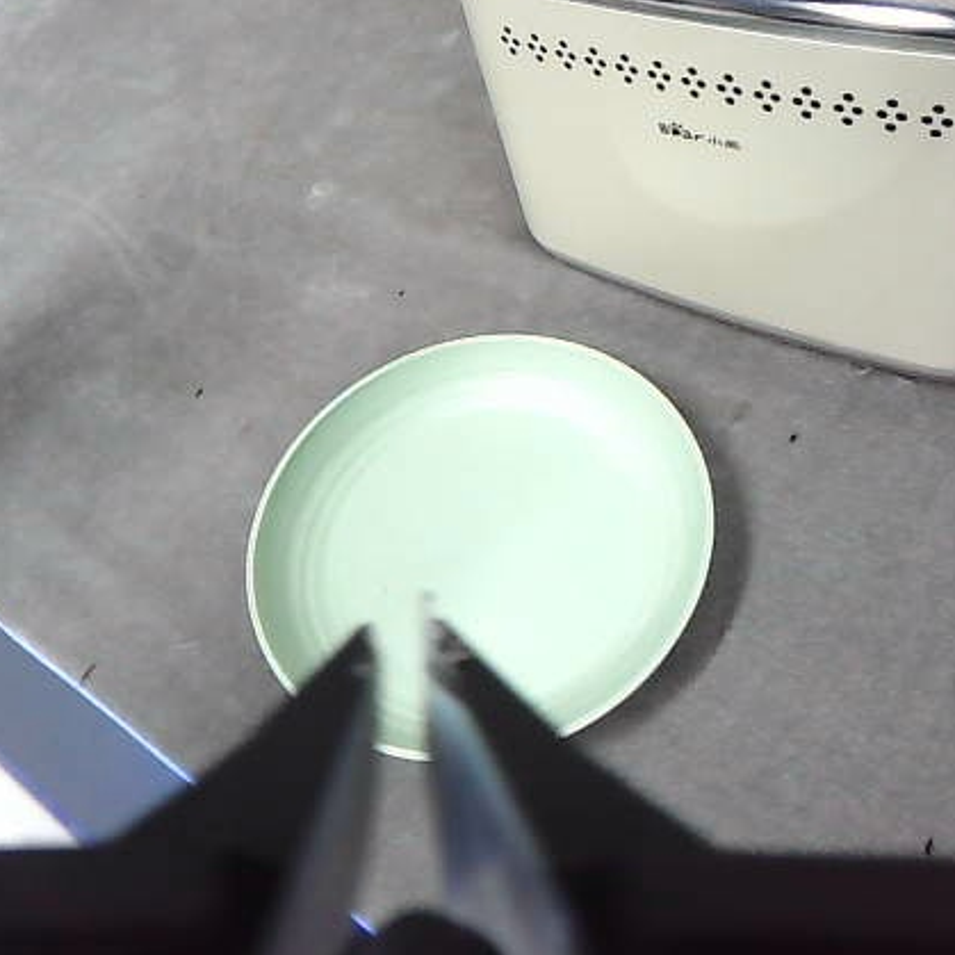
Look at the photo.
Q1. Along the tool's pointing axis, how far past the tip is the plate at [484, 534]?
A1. 0.28 metres

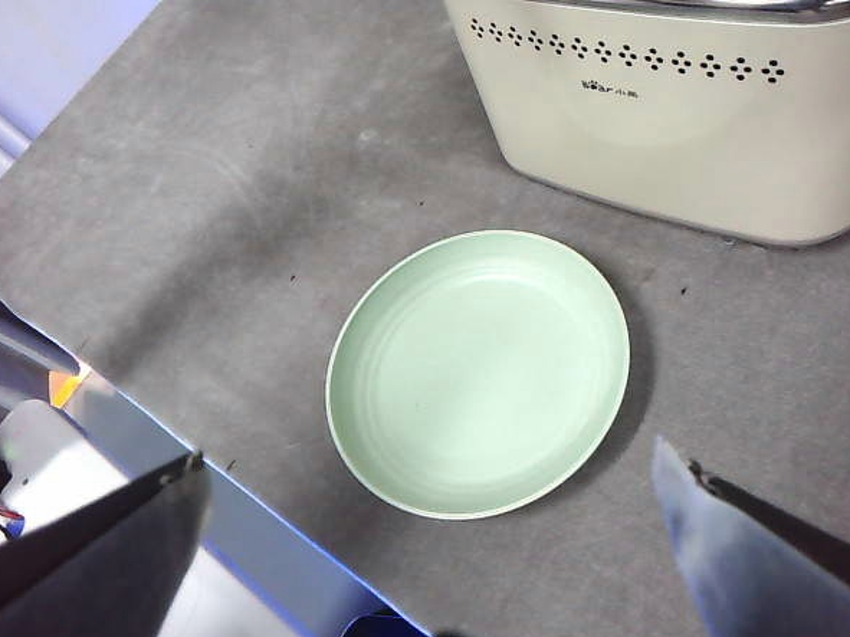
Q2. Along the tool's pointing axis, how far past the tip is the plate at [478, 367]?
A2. 0.27 metres

